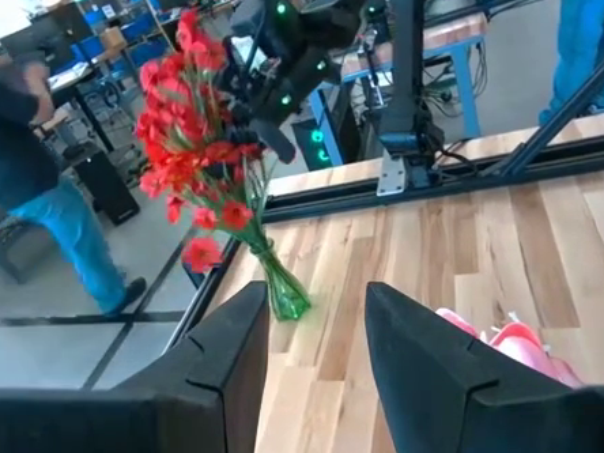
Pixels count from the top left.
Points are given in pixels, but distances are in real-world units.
> If I drew a straight line from the point at <357, 63> to the point at <124, 328>, how long would it be?
1.83 meters.
> What's the camera depth reading for the point at <90, 308>?
2.69 meters.
> How long would a straight line from the point at <476, 253> to the point at <354, 90> be?
2.16 meters.
> How far away from the viewer does the point at <358, 271> sit?
0.72 meters.
> Is the distance from the camera to the point at <476, 253> smaller than the distance from the camera to the point at <124, 328>? (Y/N)
Y.
> How much more depth does the point at <354, 90> have than the point at <357, 63>?
0.87 meters.
